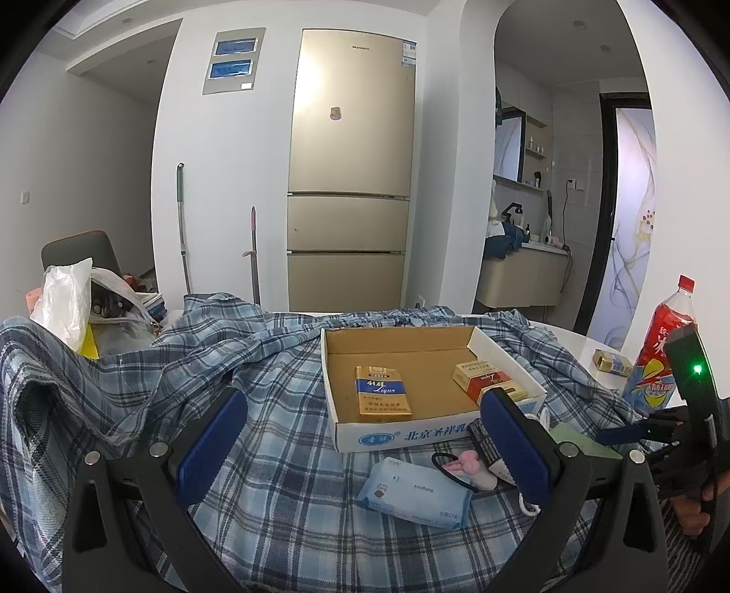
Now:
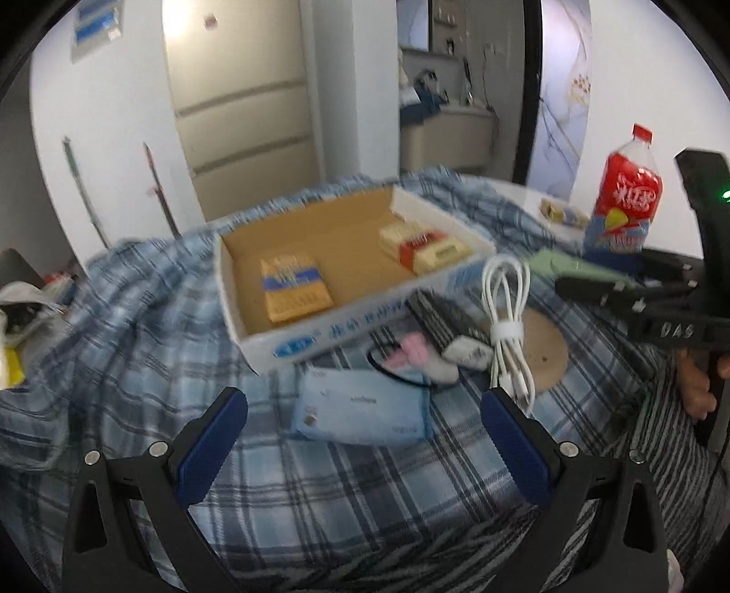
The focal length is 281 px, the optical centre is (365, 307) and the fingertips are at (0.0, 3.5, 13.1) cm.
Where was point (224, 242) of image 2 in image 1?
[326, 337]
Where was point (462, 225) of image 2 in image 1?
[523, 370]
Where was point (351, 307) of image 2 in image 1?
[426, 420]
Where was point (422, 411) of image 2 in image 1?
[464, 506]
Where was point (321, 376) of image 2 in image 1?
[396, 465]
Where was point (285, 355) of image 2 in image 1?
[368, 444]
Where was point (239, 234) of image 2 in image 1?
[339, 333]
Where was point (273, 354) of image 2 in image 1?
[359, 441]
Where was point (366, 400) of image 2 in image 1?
[426, 489]
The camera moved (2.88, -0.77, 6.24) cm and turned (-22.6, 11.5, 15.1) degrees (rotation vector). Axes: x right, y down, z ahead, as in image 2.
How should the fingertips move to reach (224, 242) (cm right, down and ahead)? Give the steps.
Same point in image 1: (326, 337)
Lens distortion: too large to triangulate
Depth ≈ 29.1 cm
Right of the camera ≈ -16.4 cm
Down from the camera ≈ -7.6 cm
Offset = (right, down, depth) - fingertips = (-16.4, -7.6, 29.1) - (0.0, 3.5, 13.1) = (-16.4, -11.1, 16.0) cm
If I closed now, would that point be between the fingertips? no
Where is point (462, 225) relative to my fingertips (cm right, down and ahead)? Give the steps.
Same point in image 1: (523, 370)
Lens distortion: too large to triangulate
Depth ≈ 27.8 cm
Right of the camera ≈ 10.4 cm
Down from the camera ≈ -8.8 cm
Offset = (right, down, depth) - fingertips = (10.4, -8.8, 27.8) - (0.0, 3.5, 13.1) = (10.4, -12.3, 14.7) cm
If I closed now, would that point be between the fingertips? no
